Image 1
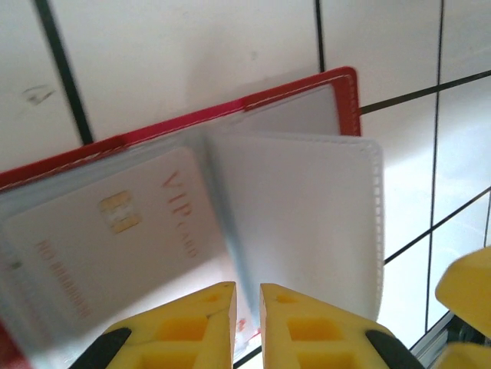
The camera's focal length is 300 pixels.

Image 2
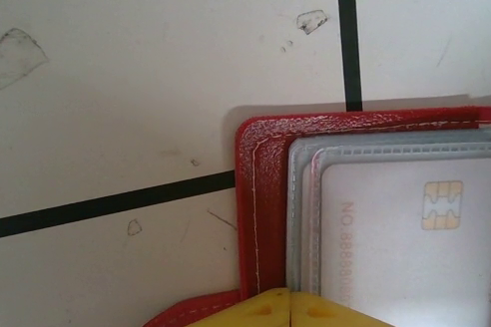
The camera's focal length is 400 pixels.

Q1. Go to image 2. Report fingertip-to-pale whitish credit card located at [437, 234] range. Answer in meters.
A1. 0.038 meters

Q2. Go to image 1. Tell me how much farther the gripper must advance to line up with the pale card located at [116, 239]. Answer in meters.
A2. 0.008 meters

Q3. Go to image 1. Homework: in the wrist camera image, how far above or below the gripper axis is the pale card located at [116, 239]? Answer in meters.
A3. 0.016 meters up

